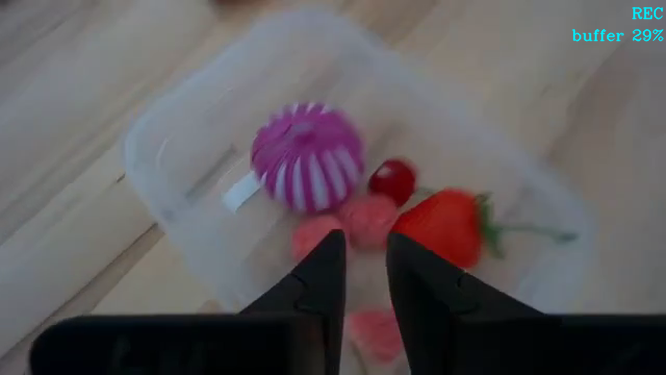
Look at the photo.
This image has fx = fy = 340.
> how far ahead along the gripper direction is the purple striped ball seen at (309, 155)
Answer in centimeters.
4.8 cm.
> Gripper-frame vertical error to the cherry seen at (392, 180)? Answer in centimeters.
0.3 cm up.
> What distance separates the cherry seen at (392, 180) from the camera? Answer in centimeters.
16.5 cm.
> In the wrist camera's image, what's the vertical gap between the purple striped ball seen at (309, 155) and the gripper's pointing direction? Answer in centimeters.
1.9 cm up.
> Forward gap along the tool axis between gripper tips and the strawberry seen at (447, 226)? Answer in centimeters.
3.2 cm.
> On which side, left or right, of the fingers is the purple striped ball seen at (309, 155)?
Left.
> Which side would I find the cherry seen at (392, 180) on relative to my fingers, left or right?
Right.
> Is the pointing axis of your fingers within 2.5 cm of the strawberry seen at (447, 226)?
Nope.
